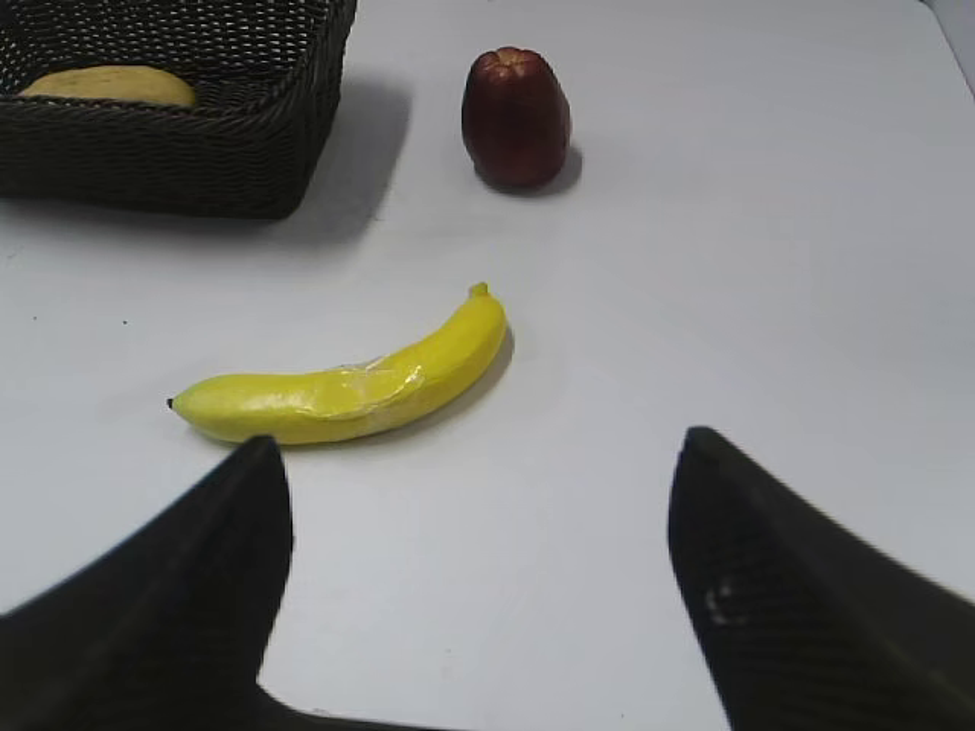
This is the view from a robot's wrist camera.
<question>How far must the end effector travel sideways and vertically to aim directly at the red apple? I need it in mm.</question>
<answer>right 27; up 8</answer>
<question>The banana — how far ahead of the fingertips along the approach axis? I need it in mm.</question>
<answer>225</answer>
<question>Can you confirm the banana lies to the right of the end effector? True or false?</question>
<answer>False.</answer>
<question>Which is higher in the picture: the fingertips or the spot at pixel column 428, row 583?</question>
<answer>The fingertips.</answer>
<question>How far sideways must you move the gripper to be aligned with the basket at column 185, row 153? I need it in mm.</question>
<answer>left 163</answer>
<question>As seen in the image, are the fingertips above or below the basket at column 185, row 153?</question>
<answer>Below.</answer>
